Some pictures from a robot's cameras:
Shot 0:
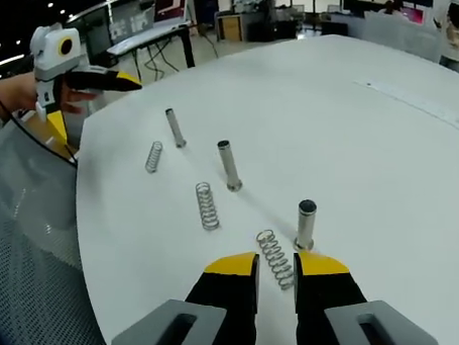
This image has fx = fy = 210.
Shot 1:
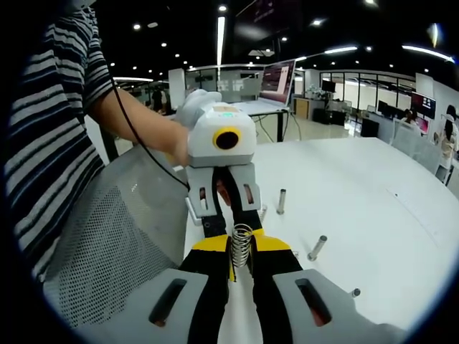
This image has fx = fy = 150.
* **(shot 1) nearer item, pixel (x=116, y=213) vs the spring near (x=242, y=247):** The spring near (x=242, y=247)
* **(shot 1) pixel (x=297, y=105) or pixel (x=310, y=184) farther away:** Pixel (x=297, y=105)
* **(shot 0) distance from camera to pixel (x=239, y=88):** 430mm
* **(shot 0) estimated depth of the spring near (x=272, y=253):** 167mm
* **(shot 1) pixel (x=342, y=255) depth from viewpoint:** 183mm
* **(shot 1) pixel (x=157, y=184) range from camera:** 298mm
